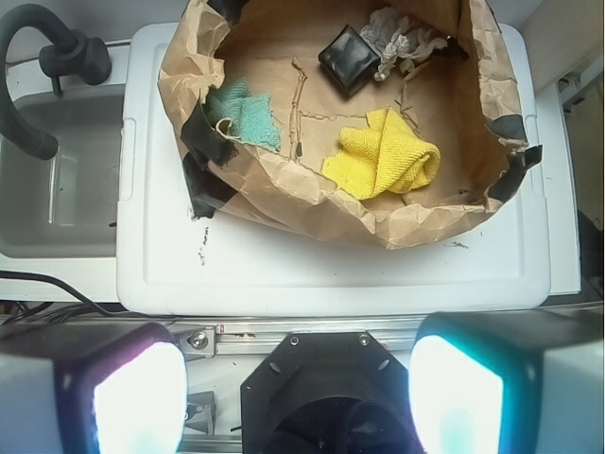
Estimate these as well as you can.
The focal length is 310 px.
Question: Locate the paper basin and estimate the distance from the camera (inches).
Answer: (284,184), 7.1 inches

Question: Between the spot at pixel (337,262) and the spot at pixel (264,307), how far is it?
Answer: It's about 3.1 inches.

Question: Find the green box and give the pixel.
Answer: I'd need a view that shows the green box, and this one doesn't.

